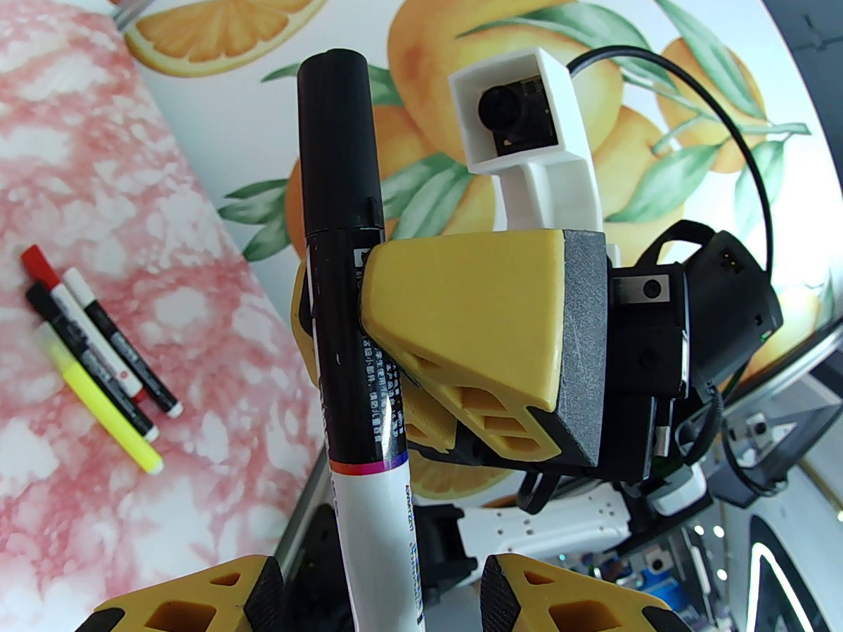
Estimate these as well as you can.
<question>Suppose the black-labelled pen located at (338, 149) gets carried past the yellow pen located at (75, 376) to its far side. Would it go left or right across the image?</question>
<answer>left</answer>
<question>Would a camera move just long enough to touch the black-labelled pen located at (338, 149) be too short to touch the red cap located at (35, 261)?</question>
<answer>yes</answer>
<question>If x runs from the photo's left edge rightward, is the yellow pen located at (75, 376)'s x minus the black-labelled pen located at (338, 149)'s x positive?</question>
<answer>no</answer>
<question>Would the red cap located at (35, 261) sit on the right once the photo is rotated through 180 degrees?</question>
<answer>yes</answer>
